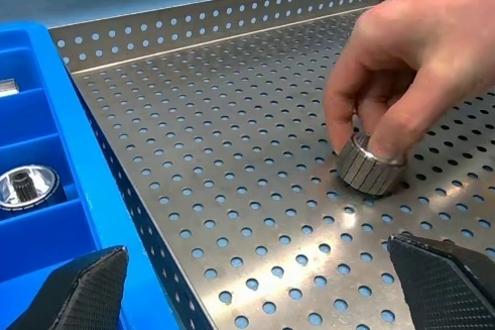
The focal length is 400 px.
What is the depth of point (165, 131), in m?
0.283
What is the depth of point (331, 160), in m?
0.260
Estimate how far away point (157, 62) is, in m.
0.361
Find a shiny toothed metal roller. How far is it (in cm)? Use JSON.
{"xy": [373, 176], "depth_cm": 22.9}
